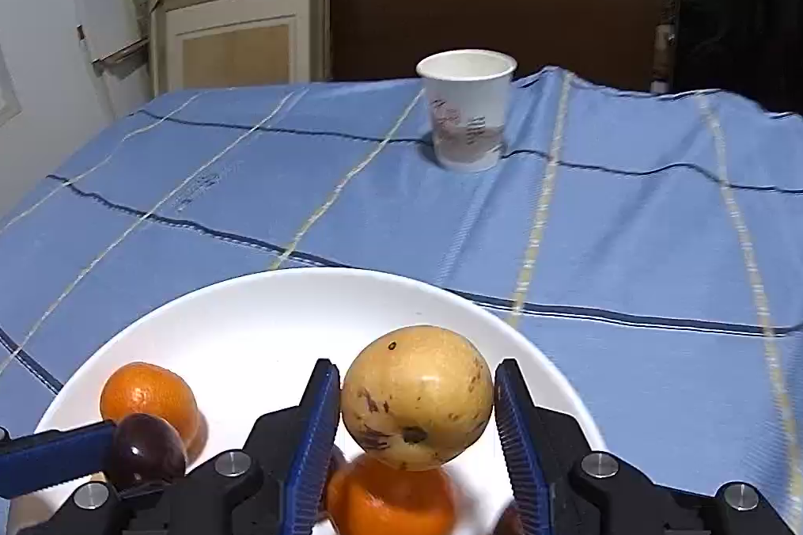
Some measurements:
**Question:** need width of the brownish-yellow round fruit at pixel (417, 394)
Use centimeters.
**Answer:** 3.9 cm

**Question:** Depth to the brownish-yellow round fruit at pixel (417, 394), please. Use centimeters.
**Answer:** 11.1 cm

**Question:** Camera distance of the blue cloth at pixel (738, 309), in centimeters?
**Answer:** 24.8 cm

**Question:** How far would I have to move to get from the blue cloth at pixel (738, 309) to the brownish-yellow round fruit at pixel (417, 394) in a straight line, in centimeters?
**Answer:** 23.8 cm

